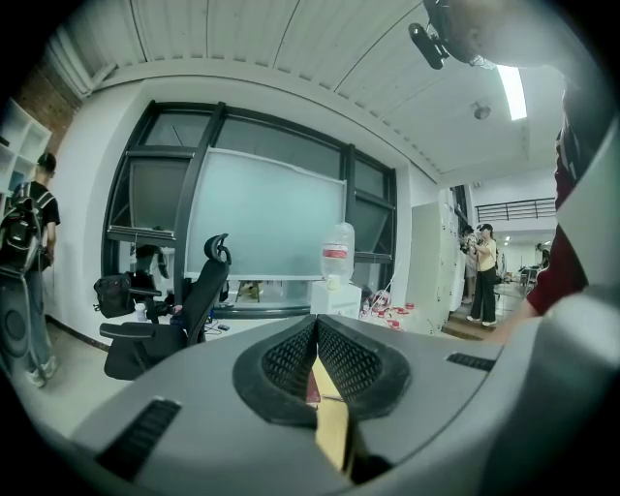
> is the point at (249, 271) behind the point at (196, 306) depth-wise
yes
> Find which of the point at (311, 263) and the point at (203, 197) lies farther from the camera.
the point at (311, 263)
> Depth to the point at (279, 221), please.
145 centimeters
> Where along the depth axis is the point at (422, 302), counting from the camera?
153 centimeters
